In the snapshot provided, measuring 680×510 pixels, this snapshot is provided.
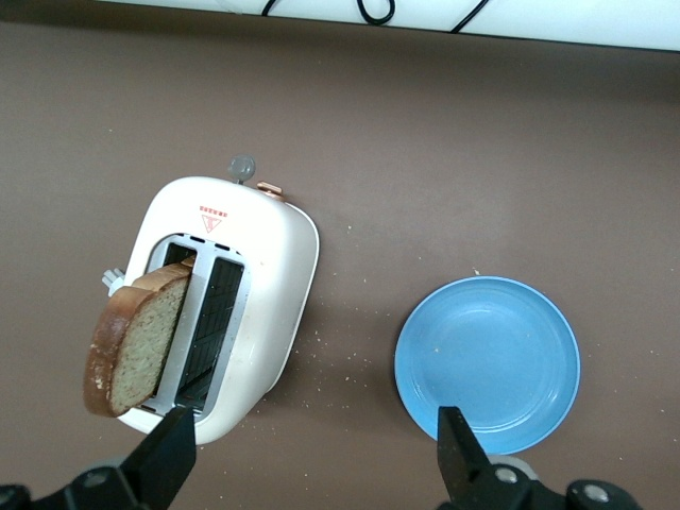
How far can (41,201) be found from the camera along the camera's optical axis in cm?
51.3

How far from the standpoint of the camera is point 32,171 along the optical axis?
51.3 centimetres

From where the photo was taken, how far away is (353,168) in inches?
18.97

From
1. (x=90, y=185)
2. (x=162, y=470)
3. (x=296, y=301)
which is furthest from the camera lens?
(x=90, y=185)

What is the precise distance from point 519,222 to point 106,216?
495 millimetres

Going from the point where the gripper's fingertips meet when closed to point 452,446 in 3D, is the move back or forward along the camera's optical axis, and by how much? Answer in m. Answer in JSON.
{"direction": "back", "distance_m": 0.037}

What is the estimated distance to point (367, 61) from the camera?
1.573 feet

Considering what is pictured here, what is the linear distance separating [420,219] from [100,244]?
0.393 metres

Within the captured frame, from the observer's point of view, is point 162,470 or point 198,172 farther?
point 198,172

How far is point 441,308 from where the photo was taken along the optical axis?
465 millimetres

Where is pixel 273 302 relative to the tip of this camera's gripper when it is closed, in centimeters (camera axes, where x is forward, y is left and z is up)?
(16.9, 4.6, 2.8)

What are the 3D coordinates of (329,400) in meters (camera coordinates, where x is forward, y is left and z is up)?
(0.488, 0.016, -0.166)

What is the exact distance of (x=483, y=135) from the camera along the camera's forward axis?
0.470 m

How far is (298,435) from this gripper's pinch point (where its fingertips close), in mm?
362

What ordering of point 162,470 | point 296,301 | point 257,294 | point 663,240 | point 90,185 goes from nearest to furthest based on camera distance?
point 162,470 < point 257,294 < point 296,301 < point 663,240 < point 90,185

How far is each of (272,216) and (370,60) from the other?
263 millimetres

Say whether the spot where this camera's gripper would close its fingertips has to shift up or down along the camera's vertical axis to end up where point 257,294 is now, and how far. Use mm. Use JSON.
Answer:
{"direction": "up", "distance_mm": 34}

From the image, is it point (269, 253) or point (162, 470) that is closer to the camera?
point (162, 470)

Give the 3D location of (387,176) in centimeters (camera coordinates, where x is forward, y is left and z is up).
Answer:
(47.9, -5.1, 9.6)

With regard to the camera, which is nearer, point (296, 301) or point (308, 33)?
point (296, 301)

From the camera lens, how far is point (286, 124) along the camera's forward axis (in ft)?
1.598

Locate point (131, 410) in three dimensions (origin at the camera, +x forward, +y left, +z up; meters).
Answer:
(0.334, 0.174, -0.123)

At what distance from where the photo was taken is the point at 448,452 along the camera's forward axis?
132mm

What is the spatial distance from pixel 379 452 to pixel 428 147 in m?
0.361

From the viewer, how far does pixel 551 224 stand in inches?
18.31

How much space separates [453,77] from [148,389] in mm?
447

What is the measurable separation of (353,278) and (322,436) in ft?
0.628
